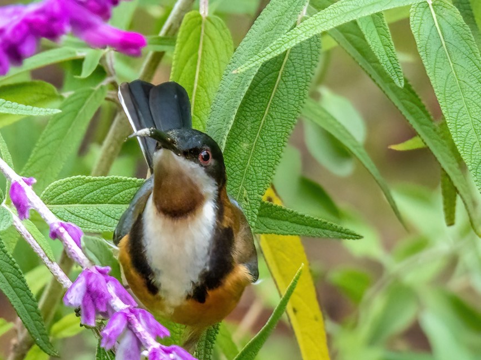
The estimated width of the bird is 4 cm.
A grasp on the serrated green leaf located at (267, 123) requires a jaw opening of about 2 cm.
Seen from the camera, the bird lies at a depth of 42 cm.
